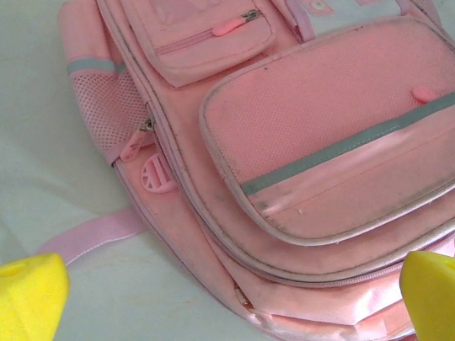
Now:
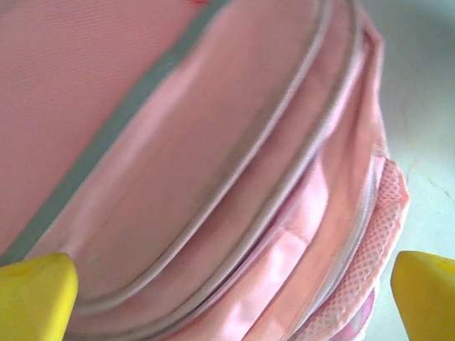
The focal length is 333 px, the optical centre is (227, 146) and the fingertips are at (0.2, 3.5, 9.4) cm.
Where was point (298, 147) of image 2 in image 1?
out of view
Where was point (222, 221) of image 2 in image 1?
[386, 232]
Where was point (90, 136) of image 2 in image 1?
[327, 142]
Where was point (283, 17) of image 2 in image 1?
out of view
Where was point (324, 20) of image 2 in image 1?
out of view
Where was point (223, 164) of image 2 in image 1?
[407, 198]
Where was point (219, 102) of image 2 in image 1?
[417, 161]
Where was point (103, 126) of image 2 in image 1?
[339, 140]
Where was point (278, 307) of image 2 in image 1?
[389, 315]
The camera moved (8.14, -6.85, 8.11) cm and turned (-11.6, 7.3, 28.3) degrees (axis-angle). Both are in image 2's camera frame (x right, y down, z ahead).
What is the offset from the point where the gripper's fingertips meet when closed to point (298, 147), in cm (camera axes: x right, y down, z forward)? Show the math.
Match in image 1: out of view, so can't triangulate
Depth by eye ≈ 14.2 cm
Right of the camera = (x - centre x) · depth / focal length = (298 - 227) · 14.2 / 333 = 3.0 cm
Down from the camera = (y - centre y) · depth / focal length = (147 - 146) · 14.2 / 333 = 0.0 cm
Offset = (right, down, depth) - fingertips = (3.0, 0.0, 14.2) - (0.2, 3.5, 9.4) = (2.8, -3.5, 4.8) cm
Between the fingers? no
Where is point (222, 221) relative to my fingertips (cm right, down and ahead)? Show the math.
Match in image 1: (386, 232)
Lens distortion: small
Corrected for the turn = (386, 232) rotated by (11.6, -7.3, -28.3) degrees = (341, 93)
Disparity in y = 93 - 221 = -128 px
Pixels from centre = 93 - 146 = -53 px
Depth = (focal length · move down - pixels from centre · move ahead) / disparity = (333 · (-6.85) - (-53) · 8.11) / (-128) = (-2281.05 - (-429.83)) / (-128) = -1851.22 / (-128) = 14.5 cm
Right of the camera = (x - centre x) · depth / focal length = (222 - 227) · 14.5 / 333 = -0.2 cm
Down from the camera = (y - centre y) · depth / focal length = (221 - 146) · 14.5 / 333 = 3.3 cm
Offset = (right, down, depth) - fingertips = (-0.2, 3.3, 14.5) - (0.2, 3.5, 9.4) = (-0.4, -0.2, 5.1) cm
Between the fingers? no
